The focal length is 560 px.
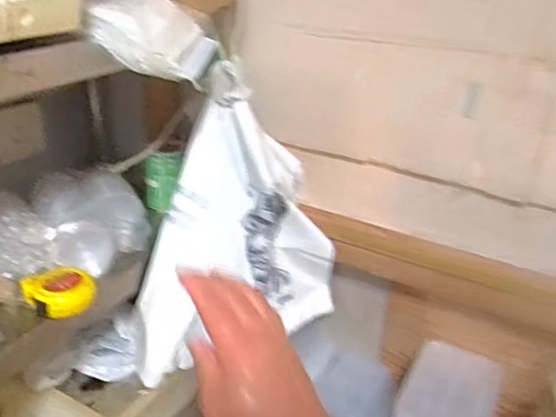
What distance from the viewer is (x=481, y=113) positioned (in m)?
0.69

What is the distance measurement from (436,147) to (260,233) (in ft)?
0.85

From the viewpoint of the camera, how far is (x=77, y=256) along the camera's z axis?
27.61 inches

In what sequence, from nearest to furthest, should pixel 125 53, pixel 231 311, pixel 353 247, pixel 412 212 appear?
pixel 231 311 < pixel 125 53 < pixel 412 212 < pixel 353 247

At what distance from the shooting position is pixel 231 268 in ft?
2.52

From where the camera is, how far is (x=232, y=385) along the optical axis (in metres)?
0.36

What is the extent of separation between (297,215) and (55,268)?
0.32m

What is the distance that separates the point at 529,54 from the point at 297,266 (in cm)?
41.3

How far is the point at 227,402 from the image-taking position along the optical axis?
35.9cm

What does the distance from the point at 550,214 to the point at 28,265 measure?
2.111 ft

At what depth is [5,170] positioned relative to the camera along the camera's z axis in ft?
2.88

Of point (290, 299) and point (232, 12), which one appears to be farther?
point (290, 299)

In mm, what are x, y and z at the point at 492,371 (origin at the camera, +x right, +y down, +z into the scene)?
(305, 231, 796)

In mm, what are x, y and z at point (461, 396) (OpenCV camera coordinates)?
(251, 257, 769)

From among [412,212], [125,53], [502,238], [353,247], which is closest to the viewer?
[125,53]

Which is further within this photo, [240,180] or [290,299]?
[290,299]

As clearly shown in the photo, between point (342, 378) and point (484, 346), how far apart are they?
0.22m

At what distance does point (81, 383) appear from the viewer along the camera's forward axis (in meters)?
0.86

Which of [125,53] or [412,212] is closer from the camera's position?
[125,53]

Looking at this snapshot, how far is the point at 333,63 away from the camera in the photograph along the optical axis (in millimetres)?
759

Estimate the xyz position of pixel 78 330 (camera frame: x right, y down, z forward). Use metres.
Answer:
(-0.284, 0.173, 0.797)

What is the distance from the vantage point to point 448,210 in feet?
2.65

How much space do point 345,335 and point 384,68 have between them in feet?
1.50
